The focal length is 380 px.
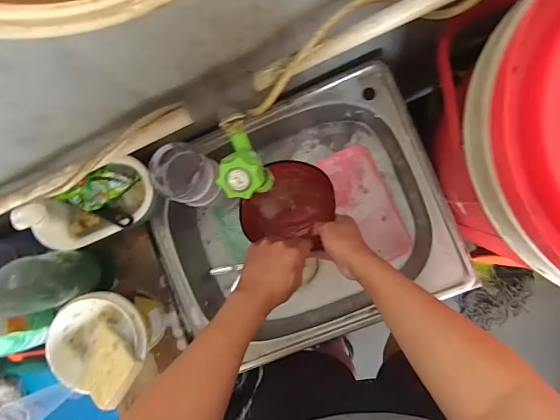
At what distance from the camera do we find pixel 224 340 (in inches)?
18.10

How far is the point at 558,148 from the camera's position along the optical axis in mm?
347

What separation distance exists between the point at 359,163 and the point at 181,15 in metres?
0.473

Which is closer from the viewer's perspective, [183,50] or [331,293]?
[183,50]

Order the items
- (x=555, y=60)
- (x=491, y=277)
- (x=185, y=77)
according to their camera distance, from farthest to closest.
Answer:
1. (x=491, y=277)
2. (x=185, y=77)
3. (x=555, y=60)

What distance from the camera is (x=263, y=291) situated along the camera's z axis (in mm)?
513

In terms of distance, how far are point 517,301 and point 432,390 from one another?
1045mm

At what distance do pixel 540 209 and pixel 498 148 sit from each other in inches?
2.87

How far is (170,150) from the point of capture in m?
0.592

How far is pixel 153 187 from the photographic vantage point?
0.586 meters

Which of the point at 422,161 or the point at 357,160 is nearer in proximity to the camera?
the point at 422,161

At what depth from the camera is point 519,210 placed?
1.263ft

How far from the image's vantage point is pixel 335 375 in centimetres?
84.6

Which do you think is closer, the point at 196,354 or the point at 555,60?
the point at 555,60

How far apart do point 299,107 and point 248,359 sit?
437 millimetres

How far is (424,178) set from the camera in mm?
607

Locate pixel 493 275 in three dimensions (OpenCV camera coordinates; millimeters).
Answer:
(688, 209, 1211)

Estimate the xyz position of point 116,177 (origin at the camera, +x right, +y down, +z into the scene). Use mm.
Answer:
(-255, -52, 607)

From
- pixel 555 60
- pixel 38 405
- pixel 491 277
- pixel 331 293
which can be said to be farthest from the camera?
pixel 491 277

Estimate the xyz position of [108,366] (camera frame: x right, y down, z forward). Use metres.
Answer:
(-0.223, 0.203, 0.506)

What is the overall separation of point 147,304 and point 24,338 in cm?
18.6

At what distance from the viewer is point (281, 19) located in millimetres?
432

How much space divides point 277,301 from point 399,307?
0.528 ft
